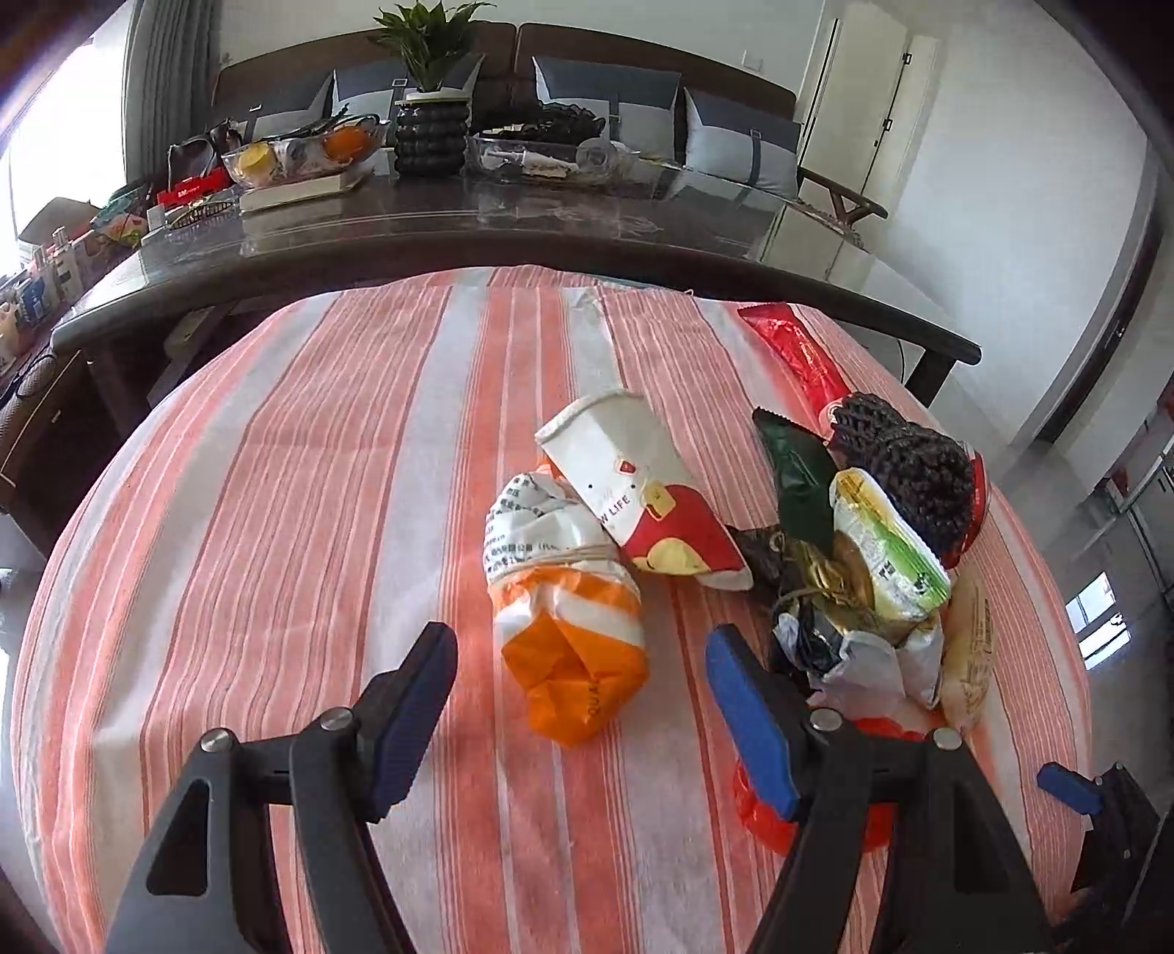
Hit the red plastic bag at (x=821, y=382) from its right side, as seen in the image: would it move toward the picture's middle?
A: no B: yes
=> B: yes
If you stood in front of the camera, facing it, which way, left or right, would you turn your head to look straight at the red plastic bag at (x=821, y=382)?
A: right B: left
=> B: left
